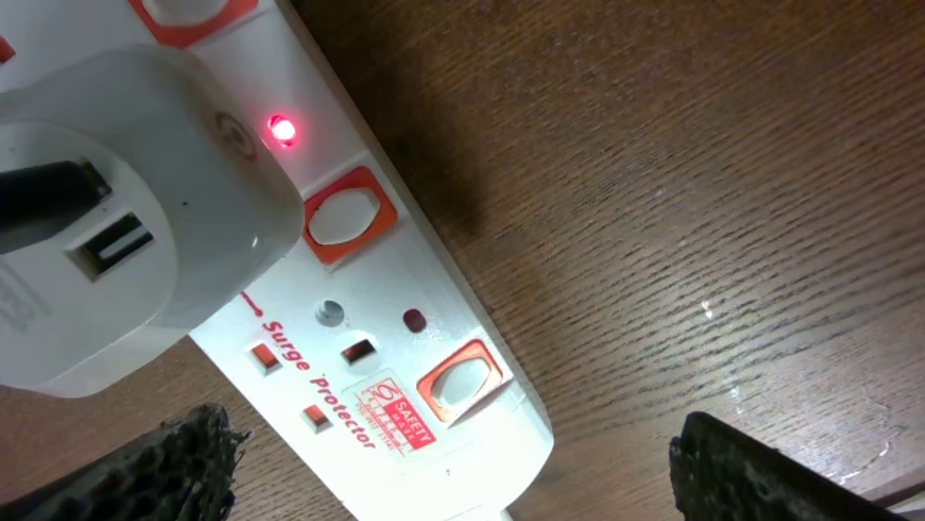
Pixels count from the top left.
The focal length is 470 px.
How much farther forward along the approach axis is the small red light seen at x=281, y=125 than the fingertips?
~3.4 centimeters
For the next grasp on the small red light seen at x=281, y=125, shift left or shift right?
left
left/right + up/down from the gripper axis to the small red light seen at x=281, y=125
left: 3.9 centimeters, up: 5.5 centimeters
